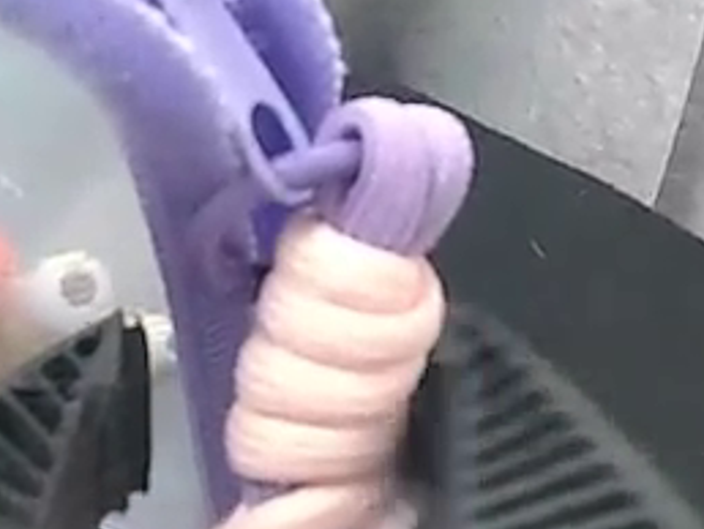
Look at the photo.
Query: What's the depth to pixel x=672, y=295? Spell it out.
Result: Thirty-six centimetres.
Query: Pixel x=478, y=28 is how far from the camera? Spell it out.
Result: Forty-four centimetres.
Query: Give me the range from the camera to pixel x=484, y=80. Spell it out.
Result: Forty-four centimetres.
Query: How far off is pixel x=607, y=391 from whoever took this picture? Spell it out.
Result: Thirty-three centimetres.
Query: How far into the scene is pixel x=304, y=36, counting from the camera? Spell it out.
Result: Twelve centimetres.
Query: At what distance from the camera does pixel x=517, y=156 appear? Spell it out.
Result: Thirty-eight centimetres.
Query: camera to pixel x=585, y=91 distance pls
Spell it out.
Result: Forty-three centimetres.
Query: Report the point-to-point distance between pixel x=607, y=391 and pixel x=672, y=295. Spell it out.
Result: Five centimetres.
